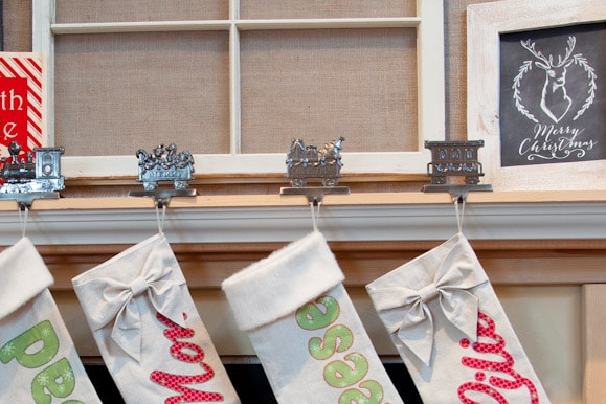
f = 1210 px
[INFO] the metal stocking holder at column 314, row 170 measured width: 0.10 m
[INFO] viewer distance to the gray fabric bow at column 448, row 296: 1.95 m
[INFO] the gray fabric bow at column 448, row 296 measured width: 0.18 m
[INFO] Euclidean the white stocking with red letters at column 466, row 389–the metal stocking holder at column 314, row 170: 0.44 m
